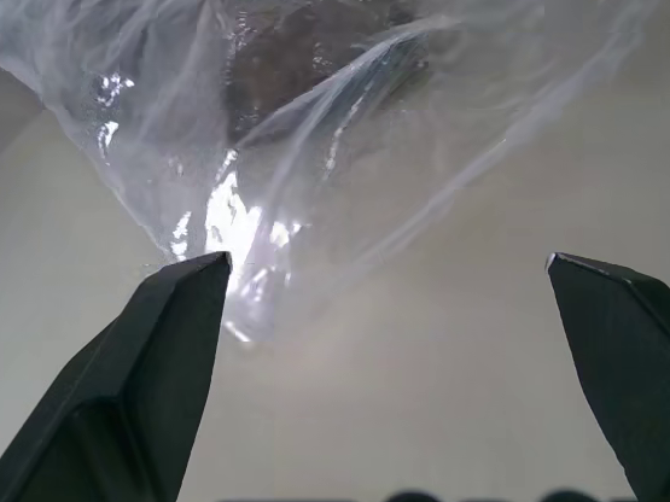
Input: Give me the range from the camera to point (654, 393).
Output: approx. 6.8 cm
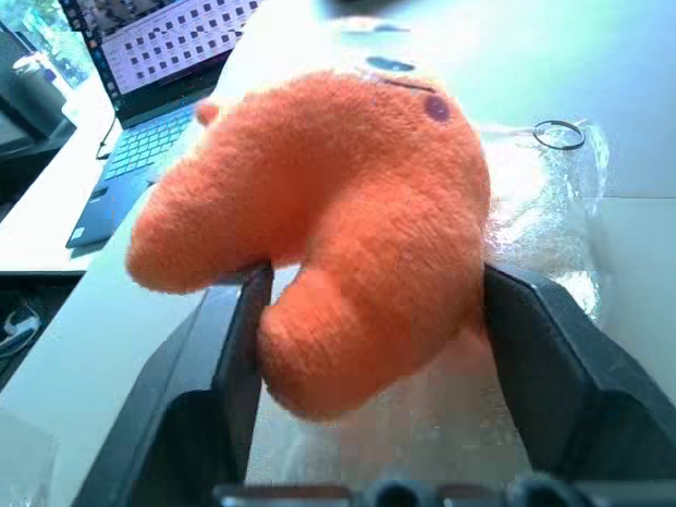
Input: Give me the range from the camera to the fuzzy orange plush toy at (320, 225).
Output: approx. 9.1 cm
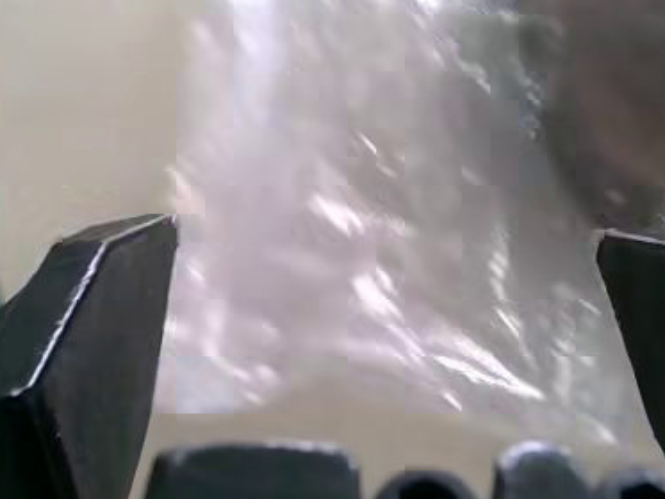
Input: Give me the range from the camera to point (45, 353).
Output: approx. 6.1 cm
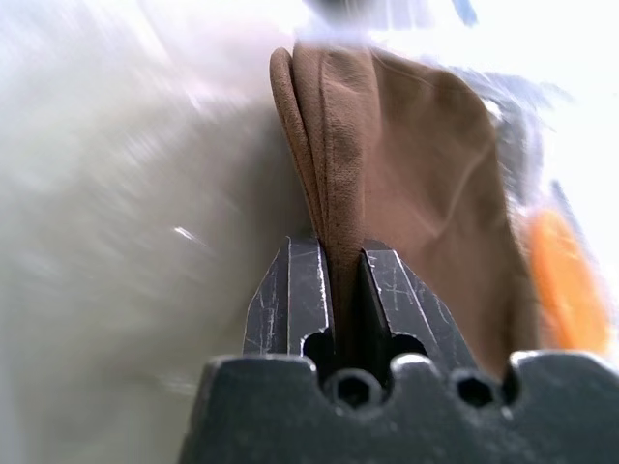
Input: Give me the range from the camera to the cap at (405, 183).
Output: approx. 14.1 cm
